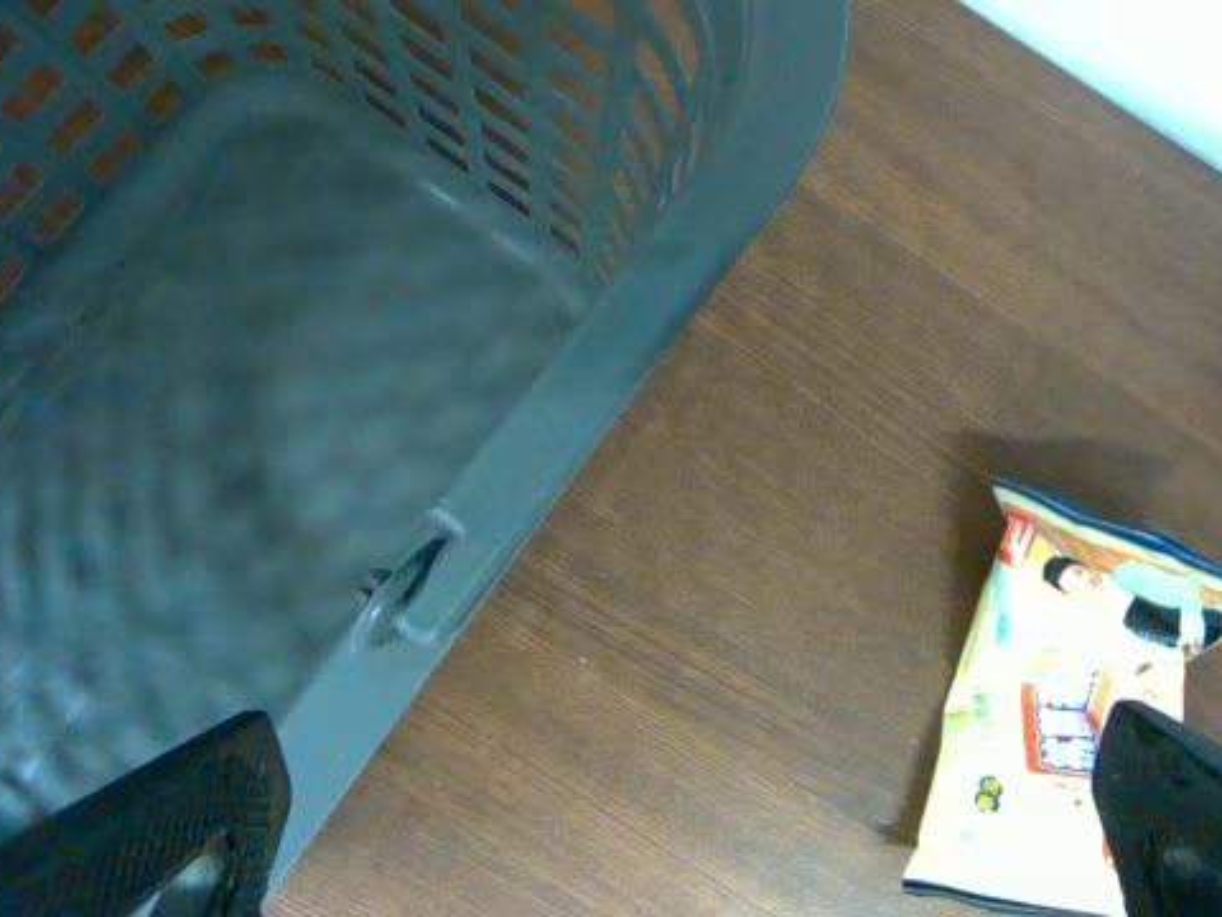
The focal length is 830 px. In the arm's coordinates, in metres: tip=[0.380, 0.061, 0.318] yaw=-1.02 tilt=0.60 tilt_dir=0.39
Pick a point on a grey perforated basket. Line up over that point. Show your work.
Grey perforated basket: pixel (314, 243)
Spot straight below the gripper: (625, 613)
Gap right in the picture ≈ -0.154 m
Gap up in the picture ≈ 0.174 m
Picture right, in the arm's axes = (cos(yaw), sin(yaw)) = (cos(-1.02), sin(-1.02)) = (0.523, -0.852)
Picture up, in the arm's axes = (-sin(yaw), cos(yaw)) = (0.852, 0.523)
Move = gap right × picture right + gap up × picture up = -0.154 × (0.523, -0.852) + 0.174 × (0.852, 0.523) = (0.068, 0.222) m
Target = tip + move = (0.380, 0.061) + (0.068, 0.222) = (0.448, 0.283) m
Distance to move = √(0.068² + 0.222²) = 0.232 m
Lined up before the move (within 0.02 m)? 0.232 ≥ 0.02, so no
